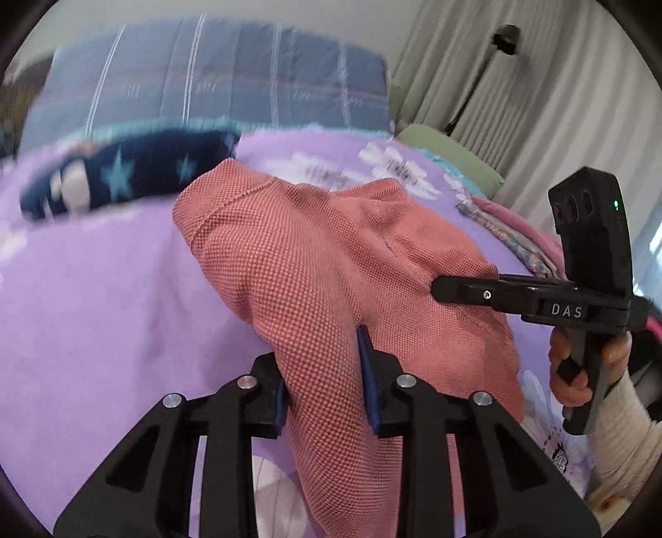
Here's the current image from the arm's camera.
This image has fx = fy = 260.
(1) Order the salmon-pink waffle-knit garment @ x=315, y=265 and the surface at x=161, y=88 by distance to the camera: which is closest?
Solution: the salmon-pink waffle-knit garment @ x=315, y=265
